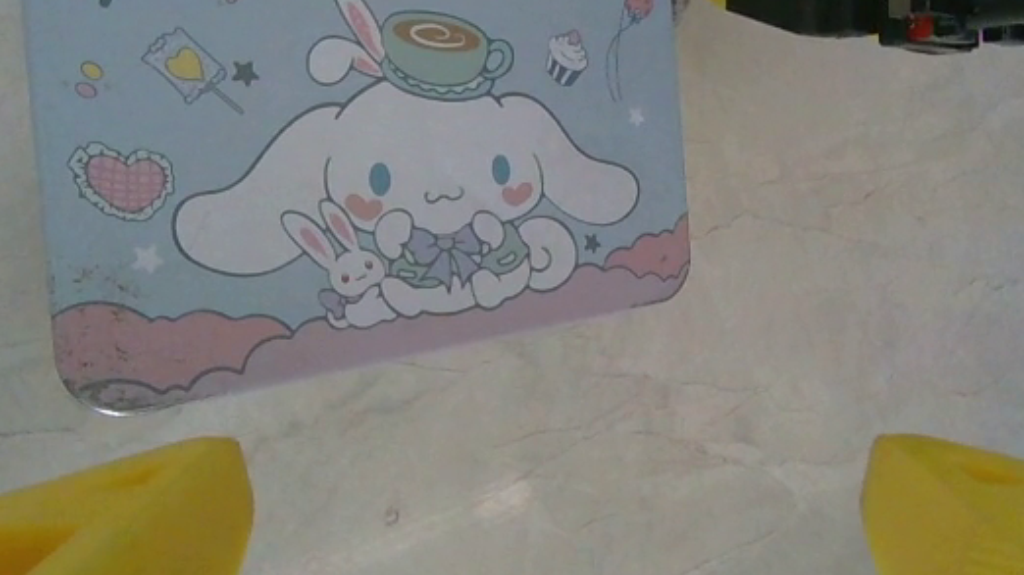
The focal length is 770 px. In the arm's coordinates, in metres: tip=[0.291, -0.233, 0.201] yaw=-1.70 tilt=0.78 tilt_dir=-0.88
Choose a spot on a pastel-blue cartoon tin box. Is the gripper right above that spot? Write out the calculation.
Pastel-blue cartoon tin box: at (354, 93)
Where the gripper would land: (300, 369)
Gap right in the image ≈ 0.011 m
Gap up in the image ≈ 0.067 m
Image right, in the arm's axes = (cos(yaw), sin(yaw)) = (cos(-1.70), sin(-1.70)) = (-0.129, -0.992)
Image up, in the arm's axes = (-sin(yaw), cos(yaw)) = (0.992, -0.129)
Move = gap right × image right + gap up × image up = 0.011 × (-0.129, -0.992) + 0.067 × (0.992, -0.129) = (0.065, -0.020) m
Target = tip + move = (0.291, -0.233) + (0.065, -0.020) = (0.356, -0.253) m
Length of the move = √(0.065² + (-0.020)²) = 0.068 m
Lined up (within 0.02 m)? 0.068 ≥ 0.02, so no
